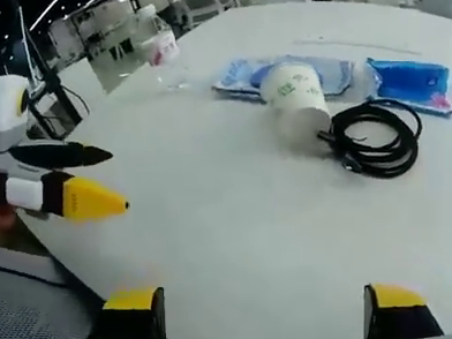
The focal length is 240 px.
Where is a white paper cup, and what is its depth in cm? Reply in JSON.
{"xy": [289, 87], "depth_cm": 23.6}
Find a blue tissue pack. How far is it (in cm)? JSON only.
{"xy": [417, 85], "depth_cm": 26.8}
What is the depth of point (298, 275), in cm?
17.2
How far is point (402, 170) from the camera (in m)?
0.207
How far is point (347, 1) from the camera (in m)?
1.914
